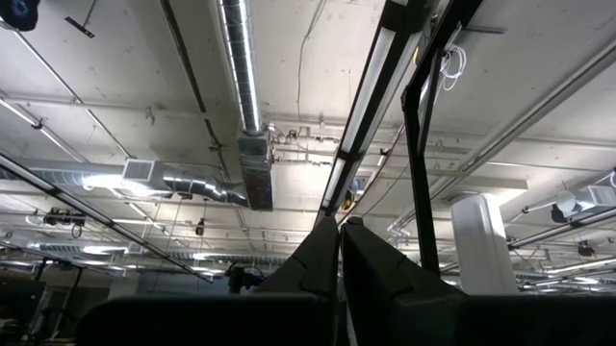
How far back from the lens is the spot at pixel column 142, row 285? -> About 485 cm
whether the spot at pixel column 238, row 277 is farther from the viewer than the spot at pixel column 187, row 256
Answer yes or no. -> No
Does the spot at pixel column 207, row 286 or the spot at pixel column 104, row 46 sit farther from the camera? -> The spot at pixel column 207, row 286
Give me the depth of the spot at pixel column 155, row 42. -> About 183 cm
distance from camera to the spot at pixel column 142, row 171? -> About 284 cm
